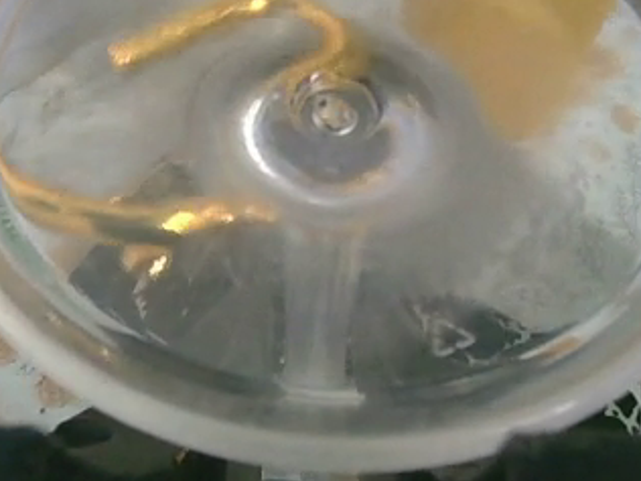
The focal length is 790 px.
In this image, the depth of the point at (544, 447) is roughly 35 millimeters.
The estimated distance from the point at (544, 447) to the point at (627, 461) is 4 millimeters.
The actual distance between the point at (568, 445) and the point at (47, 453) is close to 23 millimeters.
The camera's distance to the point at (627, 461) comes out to 35 millimeters.
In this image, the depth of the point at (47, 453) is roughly 35 millimeters.
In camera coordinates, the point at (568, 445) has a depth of 35 millimeters.
